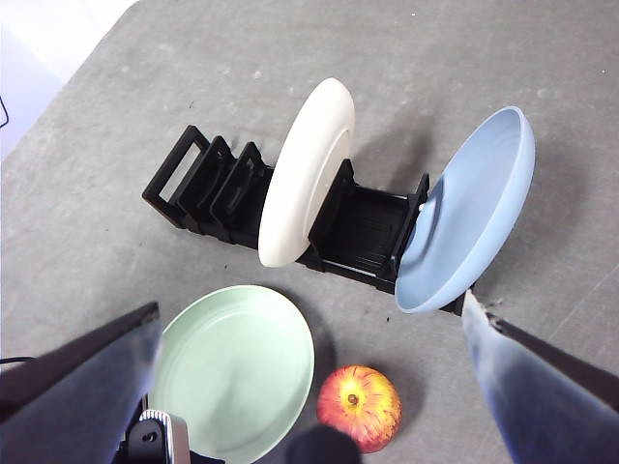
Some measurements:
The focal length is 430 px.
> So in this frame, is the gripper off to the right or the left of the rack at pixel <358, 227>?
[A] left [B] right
[A] left
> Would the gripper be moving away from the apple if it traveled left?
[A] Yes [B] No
[A] Yes
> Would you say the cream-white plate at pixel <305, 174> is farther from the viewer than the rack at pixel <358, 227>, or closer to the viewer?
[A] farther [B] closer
[B] closer
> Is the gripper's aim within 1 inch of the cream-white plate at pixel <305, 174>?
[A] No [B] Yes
[B] Yes
